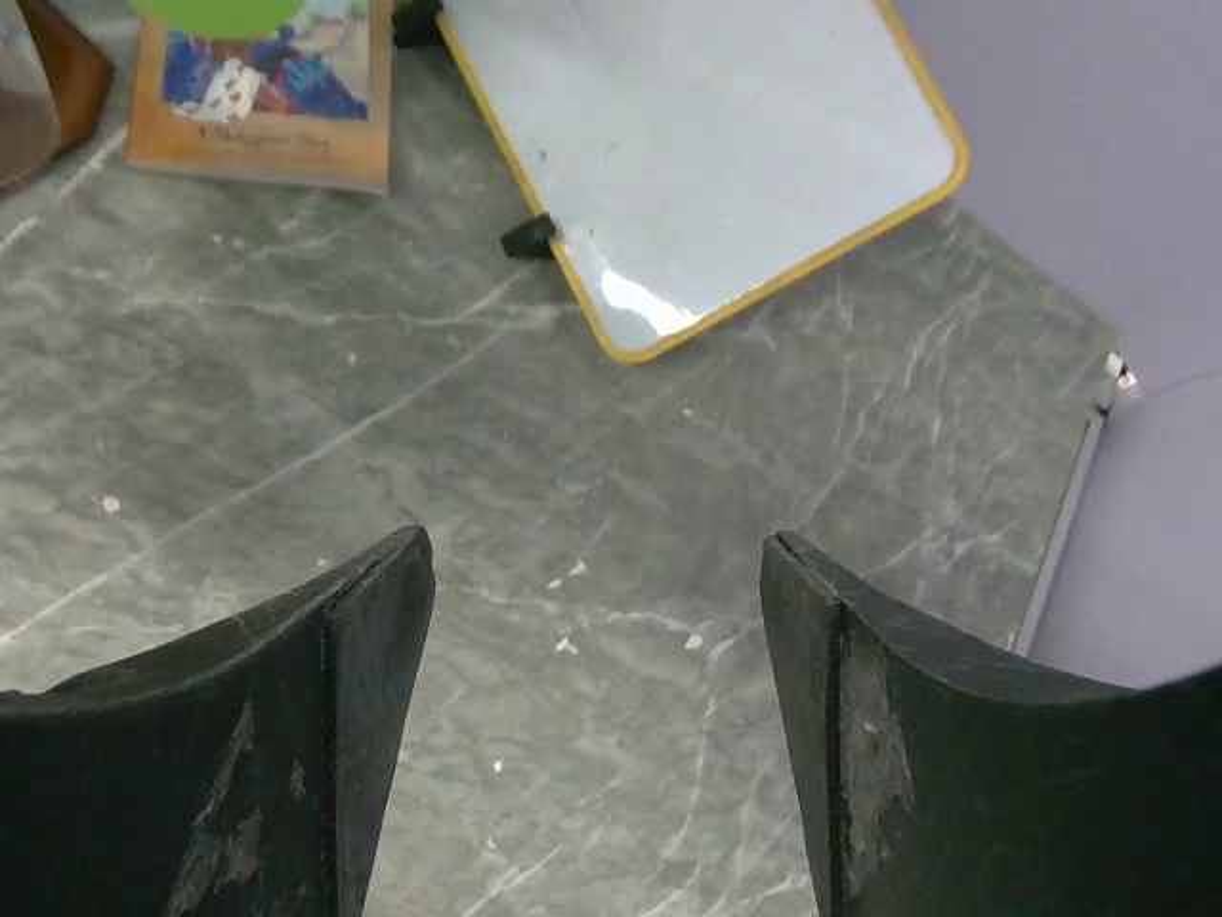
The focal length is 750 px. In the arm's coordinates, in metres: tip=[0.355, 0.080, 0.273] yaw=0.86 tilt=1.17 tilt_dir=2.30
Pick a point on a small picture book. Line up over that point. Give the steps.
Small picture book: pixel (291, 104)
Going straight down, the gripper lands at: (472, 610)
Gap right in the image ≈ -0.117 m
Gap up in the image ≈ 0.268 m
Image right, in the arm's axes = (cos(yaw), sin(yaw)) = (cos(0.86), sin(0.86)) = (0.652, 0.758)
Image up, in the arm's axes = (-sin(yaw), cos(yaw)) = (-0.758, 0.652)
Move = gap right × image right + gap up × image up = -0.117 × (0.652, 0.758) + 0.268 × (-0.758, 0.652) = (-0.279, 0.086) m
New position = tip + move = (0.355, 0.080) + (-0.279, 0.086) = (0.076, 0.166) m
Distance to move = √((-0.279)² + 0.086²) = 0.292 m
Lined up already (within 0.02 m)? 0.292 ≥ 0.02, so no
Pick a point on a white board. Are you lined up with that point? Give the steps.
White board: pixel (711, 148)
Going straight down, the gripper lands at: (472, 610)
Gap right in the image ≈ 0.102 m
Gap up in the image ≈ 0.239 m
Image right, in the arm's axes = (cos(yaw), sin(yaw)) = (cos(0.86), sin(0.86)) = (0.652, 0.758)
Image up, in the arm's axes = (-sin(yaw), cos(yaw)) = (-0.758, 0.652)
Move = gap right × image right + gap up × image up = 0.102 × (0.652, 0.758) + 0.239 × (-0.758, 0.652) = (-0.115, 0.233) m
New position = tip + move = (0.355, 0.080) + (-0.115, 0.233) = (0.240, 0.313) m
Distance to move = √((-0.115)² + 0.233²) = 0.260 m
Lined up (within 0.02 m)? 0.260 ≥ 0.02, so no
